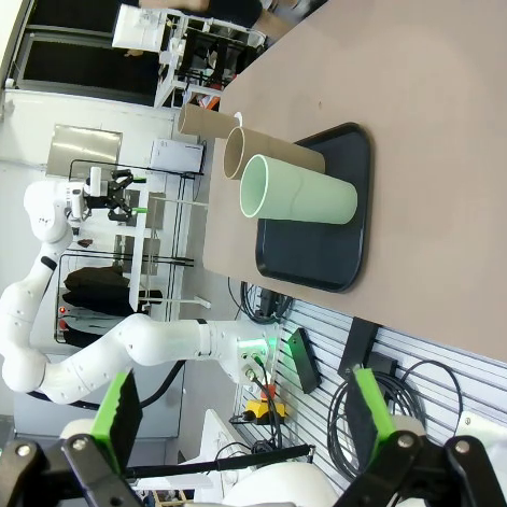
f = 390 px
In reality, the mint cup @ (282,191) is 73 mm wide.
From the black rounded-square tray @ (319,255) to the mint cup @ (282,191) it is 184 mm.
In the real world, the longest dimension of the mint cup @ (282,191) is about 173 mm.
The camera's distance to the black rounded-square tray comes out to 628 mm.
